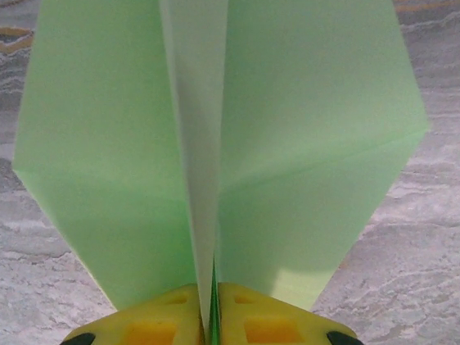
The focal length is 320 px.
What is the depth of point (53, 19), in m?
0.08
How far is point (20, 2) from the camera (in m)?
0.09
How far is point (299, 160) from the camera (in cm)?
8.7
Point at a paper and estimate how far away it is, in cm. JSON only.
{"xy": [232, 122], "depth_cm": 8.5}
